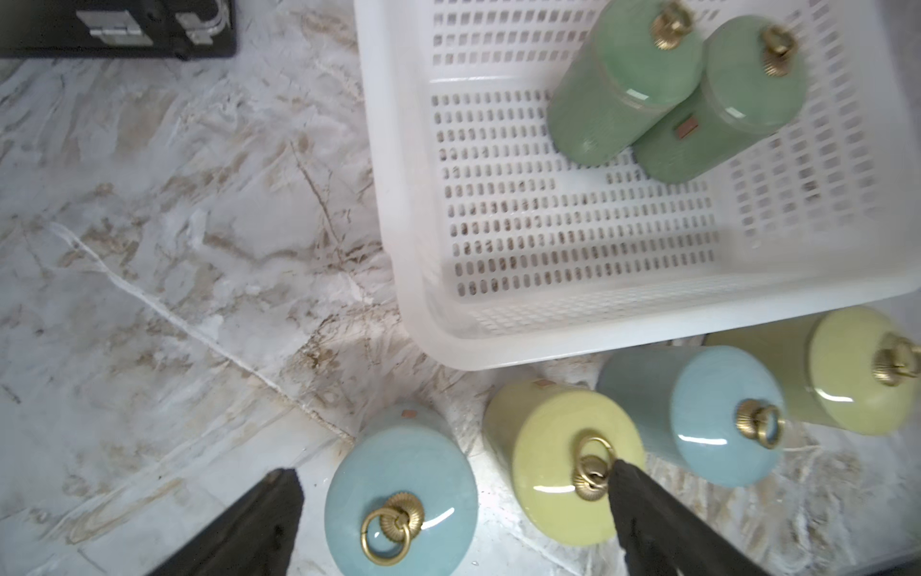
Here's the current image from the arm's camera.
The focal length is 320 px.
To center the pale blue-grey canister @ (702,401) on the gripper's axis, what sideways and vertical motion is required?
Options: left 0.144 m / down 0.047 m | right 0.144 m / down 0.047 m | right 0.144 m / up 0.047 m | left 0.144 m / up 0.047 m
right 0.144 m / down 0.047 m
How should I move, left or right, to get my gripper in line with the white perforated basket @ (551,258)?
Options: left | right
right
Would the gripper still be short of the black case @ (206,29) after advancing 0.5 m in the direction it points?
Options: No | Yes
No
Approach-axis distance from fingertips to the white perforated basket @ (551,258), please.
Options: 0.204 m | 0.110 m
0.204 m
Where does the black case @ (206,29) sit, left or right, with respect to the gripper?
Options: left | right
left
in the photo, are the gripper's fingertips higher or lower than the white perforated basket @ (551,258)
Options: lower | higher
lower
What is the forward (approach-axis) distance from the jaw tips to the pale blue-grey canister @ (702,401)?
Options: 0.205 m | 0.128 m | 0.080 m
0.080 m
